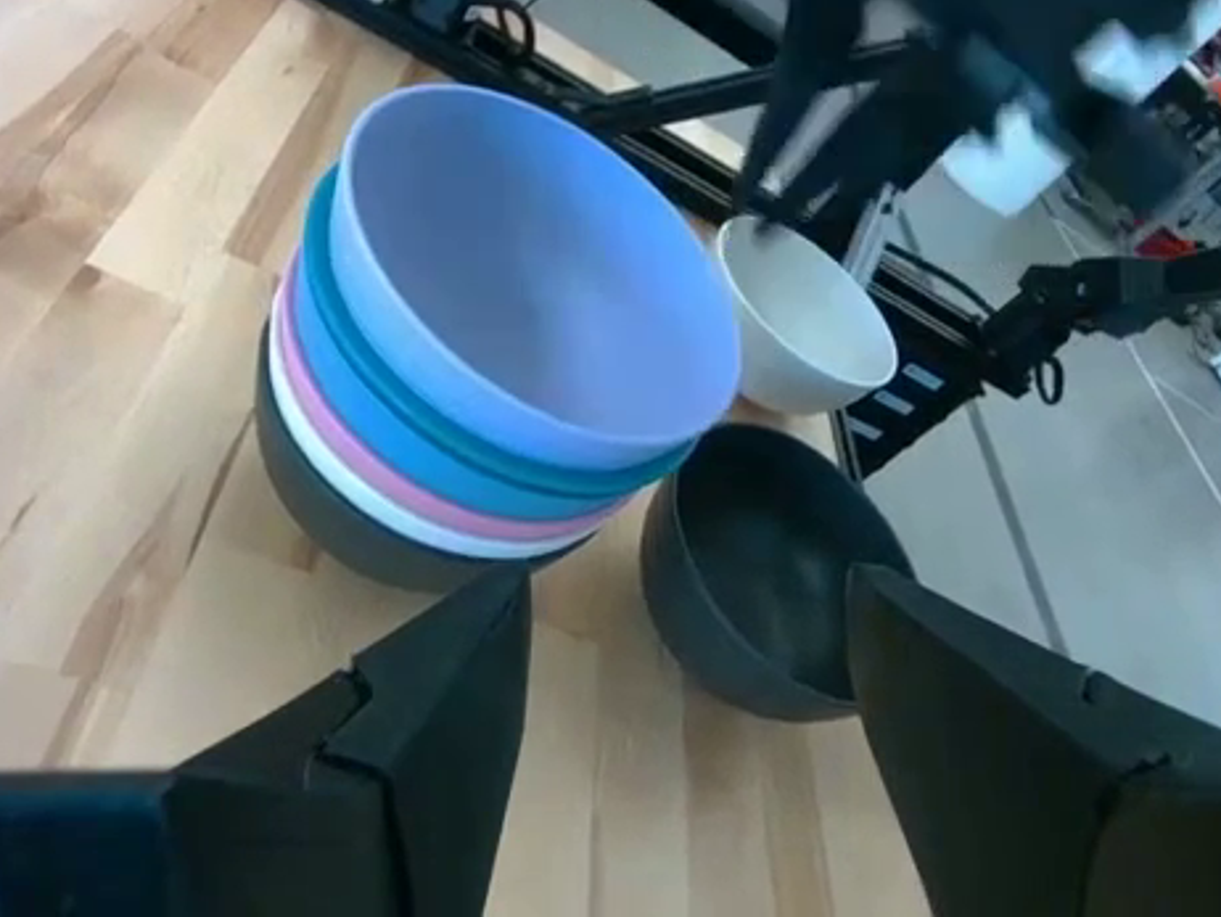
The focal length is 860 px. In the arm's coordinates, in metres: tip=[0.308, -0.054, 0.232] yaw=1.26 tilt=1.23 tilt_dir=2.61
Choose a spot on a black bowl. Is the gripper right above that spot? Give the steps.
Black bowl: at (778, 572)
Going straight down, the gripper lands: below the picture
Error right in the picture ~ 0.200 m
Error up in the picture ~ 0.213 m
Picture right, in the arm's axes = (cos(yaw), sin(yaw)) = (cos(1.26), sin(1.26)) = (0.306, 0.952)
Picture up, in the arm's axes = (-sin(yaw), cos(yaw)) = (-0.952, 0.306)
Move = error right * picture right + error up * picture up = 0.200 * (0.306, 0.952) + 0.213 * (-0.952, 0.306) = (-0.142, 0.256) m
Target = tip + move = (0.308, -0.054) + (-0.142, 0.256) = (0.166, 0.202) m
Distance to move = sqrt((-0.142)**2 + 0.256**2) = 0.293 m
Lined up (within 0.02 m)? 0.293 >= 0.02, so no
